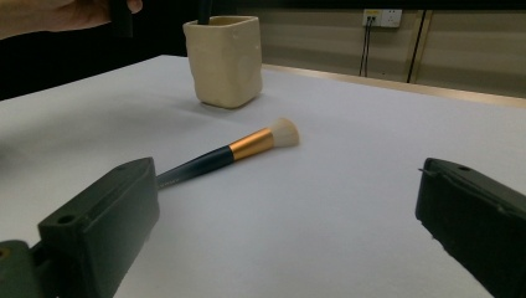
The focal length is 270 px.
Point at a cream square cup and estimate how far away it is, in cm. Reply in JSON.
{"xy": [223, 42], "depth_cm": 31.9}
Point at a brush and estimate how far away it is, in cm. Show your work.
Position in the image: (277, 135)
Opposite edges: (169, 170), (295, 128)
Apparent size = √((295 − 169)² + (170 − 128)²) = 133 px
True size ≈ 12.9 cm
Distance from the camera = focal length × true size ÷ apparent size = 270 × 12.9 ÷ 133 = 26.2 cm
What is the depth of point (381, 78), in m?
1.428
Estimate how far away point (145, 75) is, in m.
0.545
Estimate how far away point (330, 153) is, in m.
0.270
